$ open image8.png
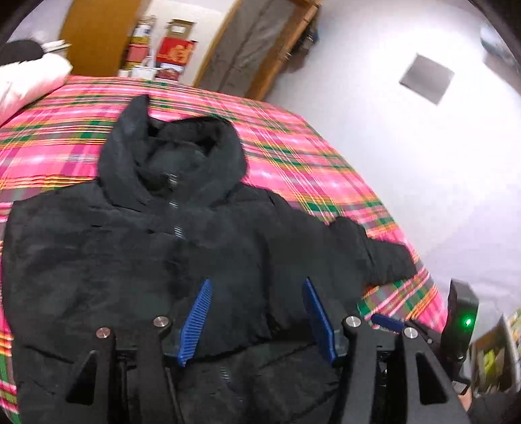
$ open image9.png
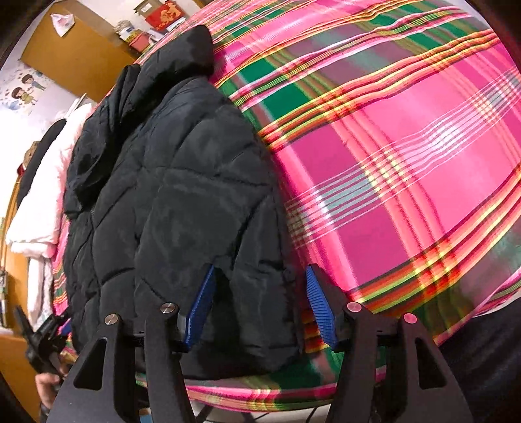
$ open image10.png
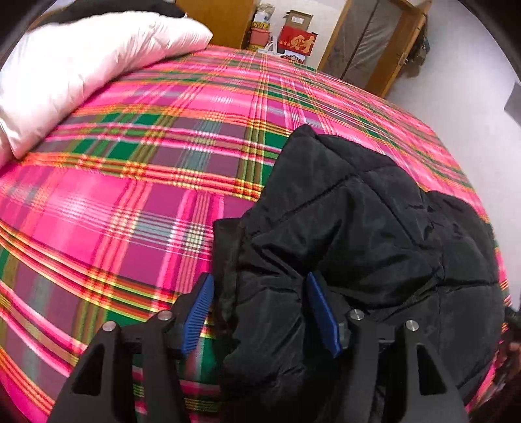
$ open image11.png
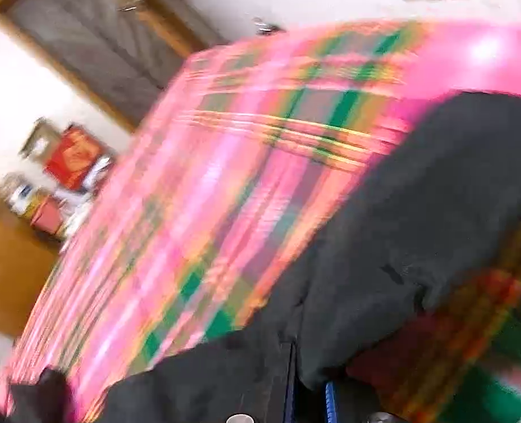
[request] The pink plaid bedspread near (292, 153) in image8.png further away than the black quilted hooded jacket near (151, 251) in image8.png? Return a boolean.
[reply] True
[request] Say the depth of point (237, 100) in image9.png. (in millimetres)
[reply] Around 183 mm
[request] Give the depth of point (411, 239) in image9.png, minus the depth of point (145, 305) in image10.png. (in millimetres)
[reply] -29 mm
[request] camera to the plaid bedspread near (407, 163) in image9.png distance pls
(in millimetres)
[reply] Around 103 mm
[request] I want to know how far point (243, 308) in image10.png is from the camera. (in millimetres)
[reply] Around 103 mm
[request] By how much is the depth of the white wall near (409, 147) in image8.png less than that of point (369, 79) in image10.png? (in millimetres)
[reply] 959 mm
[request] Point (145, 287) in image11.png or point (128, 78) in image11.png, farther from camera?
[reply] Point (128, 78) in image11.png
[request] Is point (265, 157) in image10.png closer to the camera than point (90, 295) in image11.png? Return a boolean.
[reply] True
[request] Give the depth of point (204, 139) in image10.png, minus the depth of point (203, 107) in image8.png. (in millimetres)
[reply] -467 mm
